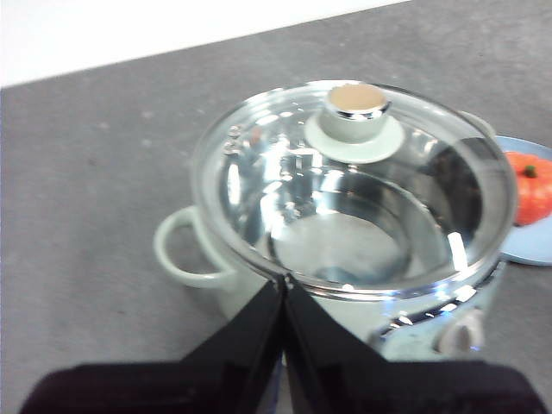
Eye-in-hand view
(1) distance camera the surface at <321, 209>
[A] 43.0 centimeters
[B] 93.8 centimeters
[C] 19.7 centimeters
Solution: [A] 43.0 centimeters
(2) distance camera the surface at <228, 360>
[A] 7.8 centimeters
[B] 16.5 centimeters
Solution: [A] 7.8 centimeters
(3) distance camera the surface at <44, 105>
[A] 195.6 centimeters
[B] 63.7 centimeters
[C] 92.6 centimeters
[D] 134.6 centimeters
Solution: [B] 63.7 centimeters
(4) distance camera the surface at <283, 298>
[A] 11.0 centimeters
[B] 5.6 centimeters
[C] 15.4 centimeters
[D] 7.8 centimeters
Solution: [A] 11.0 centimeters
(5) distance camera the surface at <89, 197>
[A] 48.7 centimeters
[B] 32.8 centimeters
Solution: [A] 48.7 centimeters
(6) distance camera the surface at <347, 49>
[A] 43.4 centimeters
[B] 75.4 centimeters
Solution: [B] 75.4 centimeters
